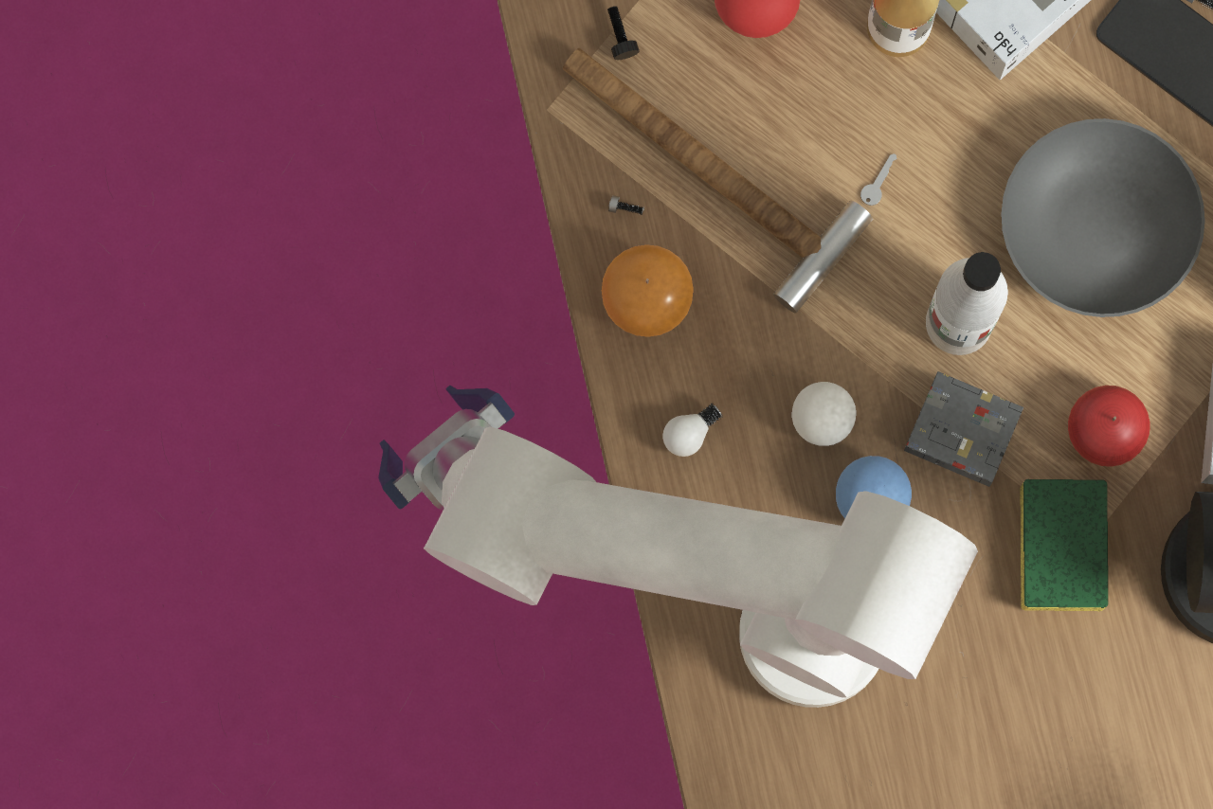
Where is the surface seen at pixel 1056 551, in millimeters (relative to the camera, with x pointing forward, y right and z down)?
(3239, 394, 129)

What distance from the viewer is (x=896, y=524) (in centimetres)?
273.3

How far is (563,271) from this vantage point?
331.9cm

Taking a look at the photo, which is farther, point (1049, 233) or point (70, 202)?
point (70, 202)

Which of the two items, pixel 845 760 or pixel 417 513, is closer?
pixel 845 760

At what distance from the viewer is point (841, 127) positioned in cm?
333.9

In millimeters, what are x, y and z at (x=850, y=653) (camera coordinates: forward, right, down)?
(2800, 185, 189)

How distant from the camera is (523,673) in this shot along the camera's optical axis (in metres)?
4.07

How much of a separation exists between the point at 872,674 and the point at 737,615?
0.436 feet

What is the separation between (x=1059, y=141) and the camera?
10.845 ft

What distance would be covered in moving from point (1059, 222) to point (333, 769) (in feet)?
3.82

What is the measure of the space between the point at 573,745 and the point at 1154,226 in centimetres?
105.3

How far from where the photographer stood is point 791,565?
2.77 metres

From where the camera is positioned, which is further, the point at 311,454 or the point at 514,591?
the point at 311,454

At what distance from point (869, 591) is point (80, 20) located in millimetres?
1769

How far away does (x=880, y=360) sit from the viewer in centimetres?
330.3

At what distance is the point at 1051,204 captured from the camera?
10.894 feet
